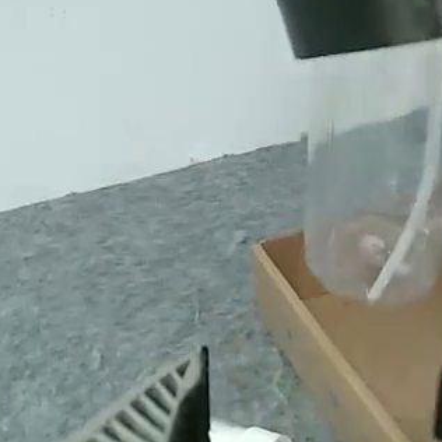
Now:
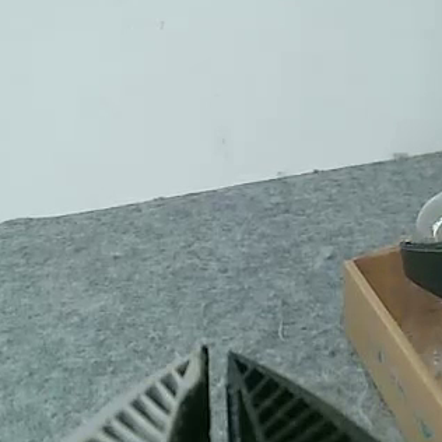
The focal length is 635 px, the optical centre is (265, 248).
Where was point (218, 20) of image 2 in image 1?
[115, 9]
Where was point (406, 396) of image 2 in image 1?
[316, 371]
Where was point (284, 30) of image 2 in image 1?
[183, 16]
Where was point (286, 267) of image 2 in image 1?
[200, 255]
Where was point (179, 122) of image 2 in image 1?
[84, 115]
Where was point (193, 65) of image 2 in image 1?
[93, 56]
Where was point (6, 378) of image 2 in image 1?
out of view
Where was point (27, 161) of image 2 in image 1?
out of view
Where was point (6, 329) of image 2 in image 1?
out of view
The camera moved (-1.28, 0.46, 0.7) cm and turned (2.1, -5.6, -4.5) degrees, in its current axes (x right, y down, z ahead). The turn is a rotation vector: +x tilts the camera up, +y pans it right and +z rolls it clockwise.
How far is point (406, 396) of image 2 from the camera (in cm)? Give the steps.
Same point in image 1: (316, 371)
Lens distortion: small
Corrected for the turn = (316, 371) rotated by (-2.1, 5.6, 4.5) degrees = (369, 403)
Parallax in x = 369 - 406 = -37 px
Pixels from centre = 369 - 265 = 104 px
Depth = (focal length * move right - pixels from centre * move ahead) / parallax = (635 * (-1.28) - 104 * 0.7) / (-37) = (-812.8 - 72.8) / (-37) = -885.6 / (-37) = 23.9 cm
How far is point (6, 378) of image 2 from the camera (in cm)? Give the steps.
Same point in image 1: out of view, so can't triangulate
Estimated depth: about 28.9 cm
